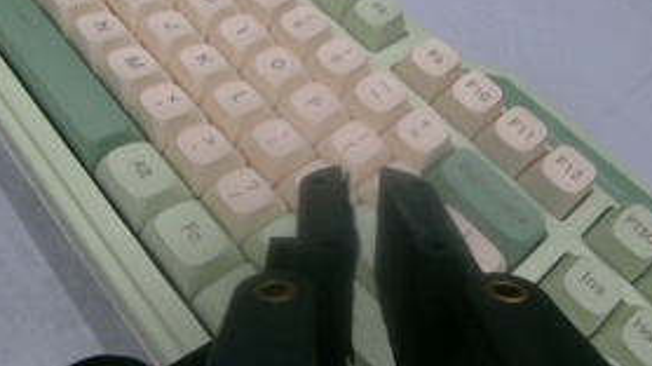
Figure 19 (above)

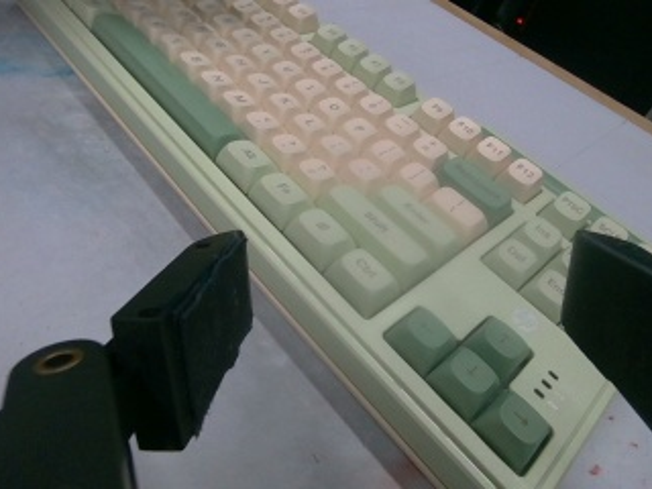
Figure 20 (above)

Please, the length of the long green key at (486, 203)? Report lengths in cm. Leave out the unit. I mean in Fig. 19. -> 3.5
